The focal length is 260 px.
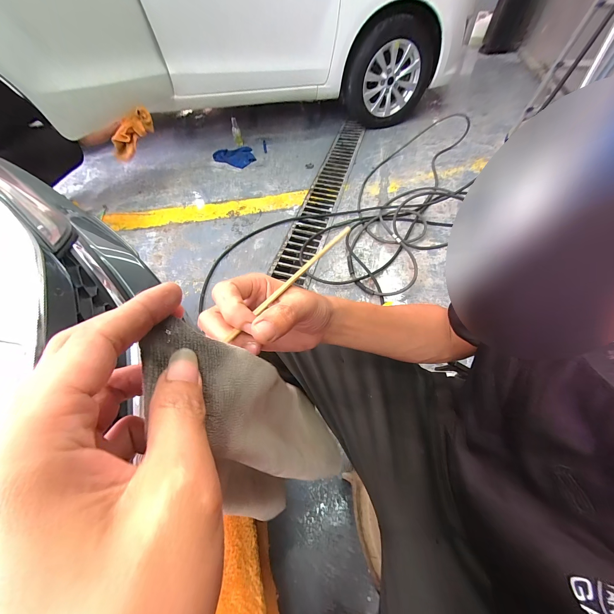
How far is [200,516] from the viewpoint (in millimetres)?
87

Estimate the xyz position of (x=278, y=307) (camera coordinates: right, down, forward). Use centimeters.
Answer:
(-2.2, 0.0, 20.4)

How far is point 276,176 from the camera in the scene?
1.660 metres

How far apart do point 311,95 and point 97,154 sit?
1503 millimetres

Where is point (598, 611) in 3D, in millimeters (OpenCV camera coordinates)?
(178, 186, 158)

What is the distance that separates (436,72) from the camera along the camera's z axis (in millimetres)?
1805

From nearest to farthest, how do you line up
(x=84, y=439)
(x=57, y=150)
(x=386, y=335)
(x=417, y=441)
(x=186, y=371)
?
(x=84, y=439) < (x=186, y=371) < (x=386, y=335) < (x=417, y=441) < (x=57, y=150)

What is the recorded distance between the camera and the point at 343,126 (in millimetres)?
1991

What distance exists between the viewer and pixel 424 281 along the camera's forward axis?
1.081 metres

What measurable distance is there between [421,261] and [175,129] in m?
2.098

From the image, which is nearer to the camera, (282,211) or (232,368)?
(232,368)

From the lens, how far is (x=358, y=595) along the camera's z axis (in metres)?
0.589

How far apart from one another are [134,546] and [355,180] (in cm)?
177.1

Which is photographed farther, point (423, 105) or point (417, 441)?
point (423, 105)

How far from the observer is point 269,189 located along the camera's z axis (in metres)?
1.530

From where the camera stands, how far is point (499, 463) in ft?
0.916

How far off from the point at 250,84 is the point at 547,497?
85.17 inches

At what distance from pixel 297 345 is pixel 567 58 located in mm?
1864

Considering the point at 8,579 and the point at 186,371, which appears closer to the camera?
the point at 8,579

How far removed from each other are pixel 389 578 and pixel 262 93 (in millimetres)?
2251

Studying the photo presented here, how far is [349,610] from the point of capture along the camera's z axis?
575mm

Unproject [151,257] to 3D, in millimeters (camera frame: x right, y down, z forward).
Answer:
(-736, -234, 1221)

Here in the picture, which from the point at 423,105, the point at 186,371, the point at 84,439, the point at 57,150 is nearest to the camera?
the point at 84,439
